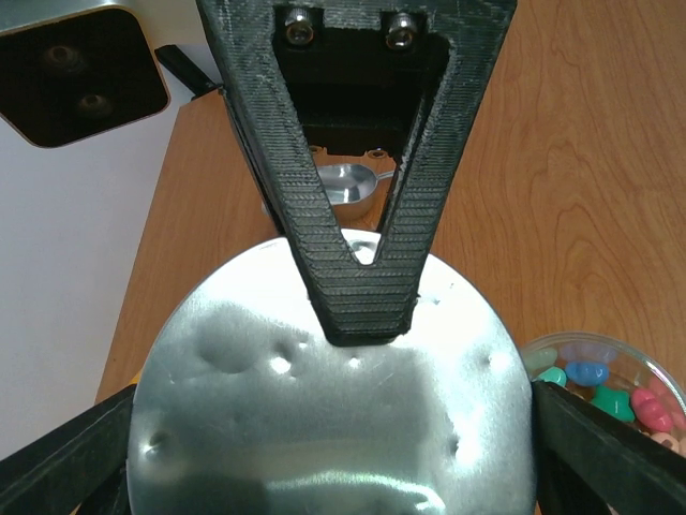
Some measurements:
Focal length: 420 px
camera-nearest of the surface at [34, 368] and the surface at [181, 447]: the surface at [181, 447]
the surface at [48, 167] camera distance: 53cm
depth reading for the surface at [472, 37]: 9cm
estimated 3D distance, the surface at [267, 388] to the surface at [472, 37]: 8cm
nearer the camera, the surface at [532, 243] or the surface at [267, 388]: the surface at [267, 388]
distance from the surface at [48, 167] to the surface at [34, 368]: 25cm
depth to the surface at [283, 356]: 8cm
